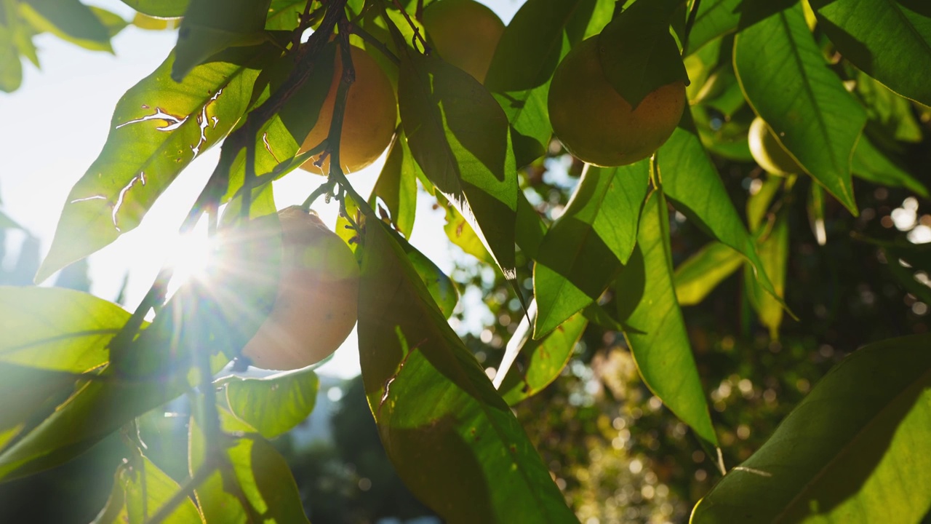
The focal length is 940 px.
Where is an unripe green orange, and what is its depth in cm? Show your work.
Location: (308, 295)
Edges: (291, 368), (324, 225)
Apparent size = sqrt((324 - 291)**2 + (368 - 225)**2) = 147 px
Physical size ~ 6.0 cm
Distance = focal length * physical size / apparent size = 940 * 6.0 / 147 = 38.4 cm
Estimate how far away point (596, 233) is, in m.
0.452
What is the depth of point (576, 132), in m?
0.392
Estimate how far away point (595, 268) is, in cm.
43.9
